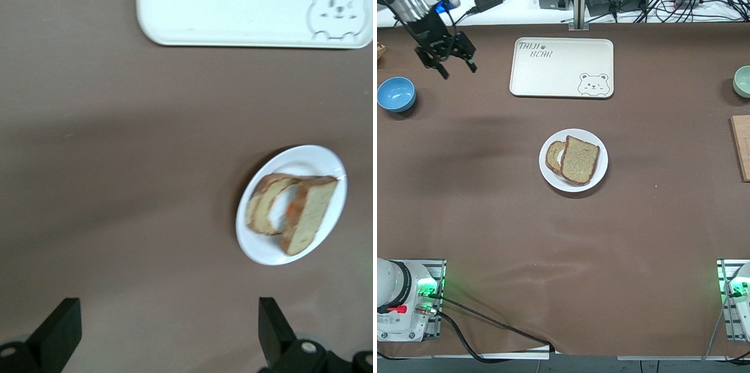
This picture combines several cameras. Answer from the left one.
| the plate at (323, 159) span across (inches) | 8.9 |
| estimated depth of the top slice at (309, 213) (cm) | 48.1 |
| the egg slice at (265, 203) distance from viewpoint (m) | 0.482 |
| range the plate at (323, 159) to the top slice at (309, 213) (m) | 0.100 |
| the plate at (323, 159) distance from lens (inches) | 20.0 |
